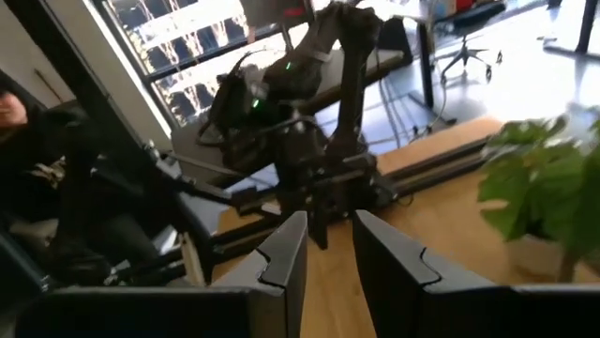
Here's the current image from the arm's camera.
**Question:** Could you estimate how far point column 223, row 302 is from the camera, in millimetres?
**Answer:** 34 millimetres

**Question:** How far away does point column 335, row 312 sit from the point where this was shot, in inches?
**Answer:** 19.0 inches

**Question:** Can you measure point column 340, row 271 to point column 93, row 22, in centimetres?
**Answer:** 357.0 centimetres

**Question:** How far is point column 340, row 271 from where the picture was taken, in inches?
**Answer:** 21.3 inches

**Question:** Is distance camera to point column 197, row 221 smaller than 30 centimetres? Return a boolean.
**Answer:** false

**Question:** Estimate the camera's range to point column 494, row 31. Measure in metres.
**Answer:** 3.374 metres

